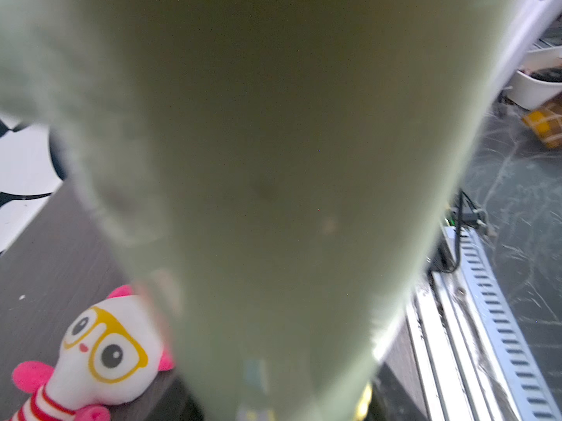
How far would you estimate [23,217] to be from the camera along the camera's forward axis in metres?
0.556

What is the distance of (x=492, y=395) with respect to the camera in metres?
0.296

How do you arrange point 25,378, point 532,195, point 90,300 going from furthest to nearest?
point 532,195 > point 90,300 > point 25,378

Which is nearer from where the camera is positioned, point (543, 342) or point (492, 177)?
point (543, 342)

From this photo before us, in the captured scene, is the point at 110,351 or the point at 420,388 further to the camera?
the point at 110,351

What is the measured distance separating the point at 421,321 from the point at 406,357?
0.049 m

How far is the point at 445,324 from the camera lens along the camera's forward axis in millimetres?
343

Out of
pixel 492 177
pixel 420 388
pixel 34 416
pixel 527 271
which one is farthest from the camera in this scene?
pixel 492 177

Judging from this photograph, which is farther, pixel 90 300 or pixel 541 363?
pixel 90 300

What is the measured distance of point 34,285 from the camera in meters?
0.447

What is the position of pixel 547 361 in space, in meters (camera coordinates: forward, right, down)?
(0.308, 0.304, 0.162)

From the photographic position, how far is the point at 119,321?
30.6 centimetres

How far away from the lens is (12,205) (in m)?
0.537

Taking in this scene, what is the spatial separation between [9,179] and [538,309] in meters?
0.929

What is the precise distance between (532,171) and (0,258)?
1000mm

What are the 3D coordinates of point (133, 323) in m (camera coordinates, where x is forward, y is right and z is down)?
(0.311, -0.173, 0.124)

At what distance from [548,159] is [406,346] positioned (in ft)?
1.485

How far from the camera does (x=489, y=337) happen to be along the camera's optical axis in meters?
0.329

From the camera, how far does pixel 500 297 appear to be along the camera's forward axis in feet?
1.161

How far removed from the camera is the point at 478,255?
0.393 m

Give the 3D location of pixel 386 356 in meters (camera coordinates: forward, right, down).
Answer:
(0.086, 0.034, 0.044)

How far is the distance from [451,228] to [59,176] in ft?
2.810
